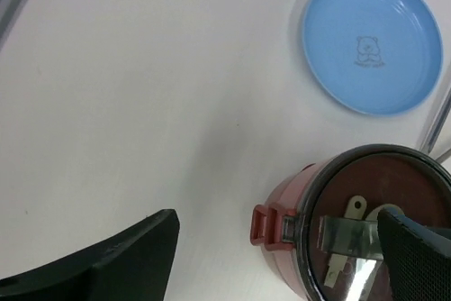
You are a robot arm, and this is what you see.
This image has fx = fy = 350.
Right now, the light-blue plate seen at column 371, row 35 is 40.7 cm from the gripper tips.
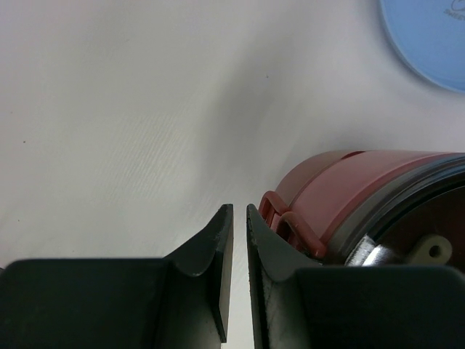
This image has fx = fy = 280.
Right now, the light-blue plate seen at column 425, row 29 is 26.7 cm from the gripper tips.
